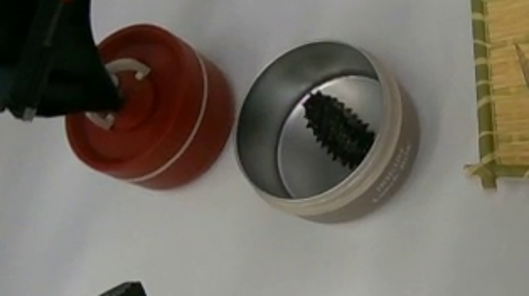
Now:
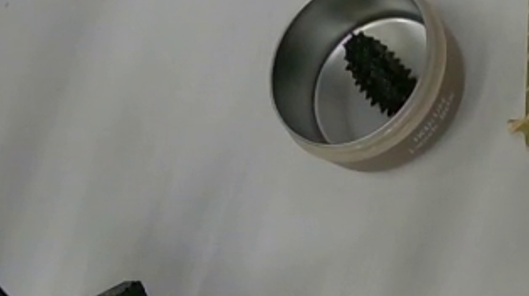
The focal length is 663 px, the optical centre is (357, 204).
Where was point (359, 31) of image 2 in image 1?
[317, 90]
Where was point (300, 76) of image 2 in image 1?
[263, 135]
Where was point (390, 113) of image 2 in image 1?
[351, 166]
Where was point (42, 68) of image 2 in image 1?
[2, 143]
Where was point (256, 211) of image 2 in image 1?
[227, 269]
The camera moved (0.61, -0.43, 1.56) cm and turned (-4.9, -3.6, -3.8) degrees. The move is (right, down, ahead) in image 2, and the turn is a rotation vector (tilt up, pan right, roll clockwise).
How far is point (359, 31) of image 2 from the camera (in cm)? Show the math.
Same point in image 1: (317, 90)
Lens distortion: small
With the camera's turn undone = (317, 90) rotated by (4.9, 3.6, 3.8) degrees = (368, 30)
Shift in x = 368 − 359 = 9 px, too small to triangulate
Depth by eye ≈ 44.0 cm
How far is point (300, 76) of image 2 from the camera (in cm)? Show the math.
Same point in image 1: (263, 135)
Lens distortion: small
With the camera's turn undone = (263, 135) rotated by (4.9, 3.6, 3.8) degrees = (311, 73)
Shift in x = 311 − 300 = 11 px
Pixels from centre = 311 − 357 = -46 px
Depth = (focal length × move right − pixels from centre × move ahead) / shift = (663 × 0.61 − (-46) × 1.56) / 11 = (404.43 − (-71.76)) / 11 = 476.19 / 11 = 43.3 cm
